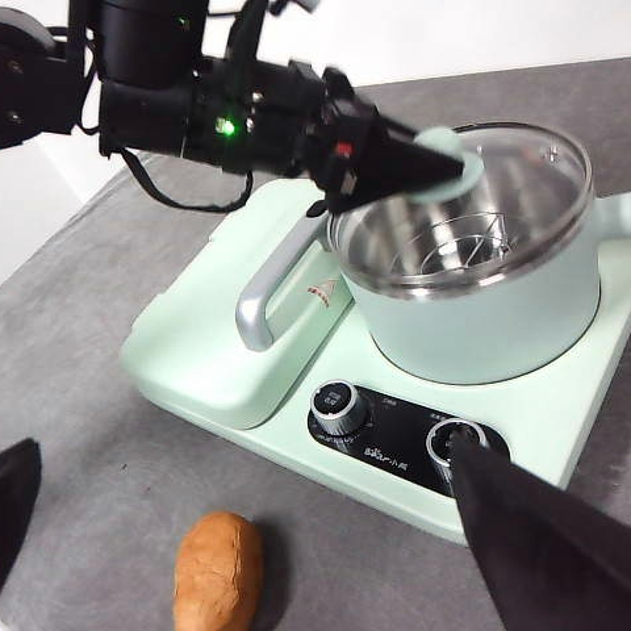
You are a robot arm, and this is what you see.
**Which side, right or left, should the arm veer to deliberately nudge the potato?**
left

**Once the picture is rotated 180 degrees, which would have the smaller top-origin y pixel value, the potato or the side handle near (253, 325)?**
the potato

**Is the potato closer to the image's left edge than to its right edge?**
yes

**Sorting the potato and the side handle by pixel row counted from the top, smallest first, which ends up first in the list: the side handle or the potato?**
the side handle

